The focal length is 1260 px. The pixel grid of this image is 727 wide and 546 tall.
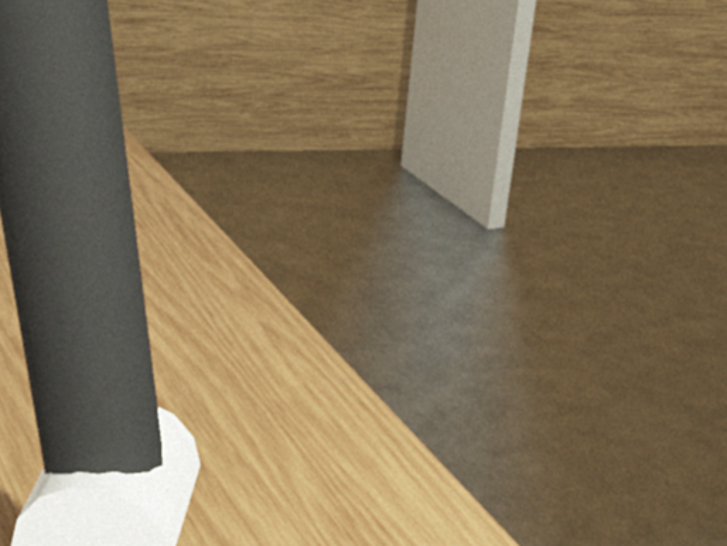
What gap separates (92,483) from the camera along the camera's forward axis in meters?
0.506

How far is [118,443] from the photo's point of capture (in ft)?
1.670

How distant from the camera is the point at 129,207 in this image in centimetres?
48.6

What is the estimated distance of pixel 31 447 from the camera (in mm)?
855

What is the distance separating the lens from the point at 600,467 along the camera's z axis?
2.378 metres

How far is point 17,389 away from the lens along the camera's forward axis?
3.018 ft

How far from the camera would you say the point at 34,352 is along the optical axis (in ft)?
1.624

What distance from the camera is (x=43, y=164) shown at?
1.497ft

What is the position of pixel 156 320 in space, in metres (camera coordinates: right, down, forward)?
(-0.169, 0.039, 1.033)

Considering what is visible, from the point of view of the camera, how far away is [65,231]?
46.7cm
